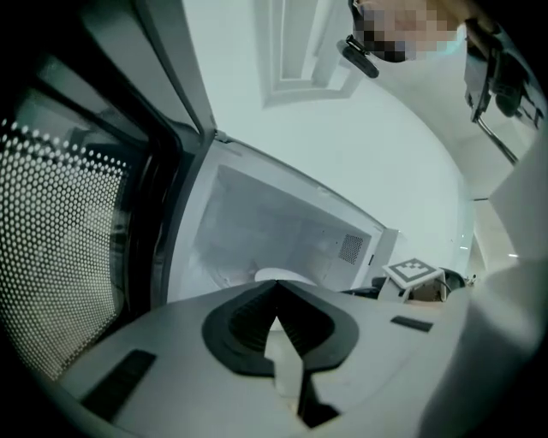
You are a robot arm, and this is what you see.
Of the pair pixel (204, 116) and pixel (340, 284), the one farther out is pixel (340, 284).
Pixel (340, 284) and pixel (370, 221) are 6 inches apart.
Pixel (351, 224) lies at roughly 7 inches from the camera.
Judging by eye, pixel (370, 221) is 8 inches from the camera.
In camera coordinates, pixel (199, 187) has a depth of 5 inches.
The segment joining pixel (342, 265) and pixel (204, 116) has a length of 12 inches.
The camera depth at pixel (342, 265) is 10 inches.
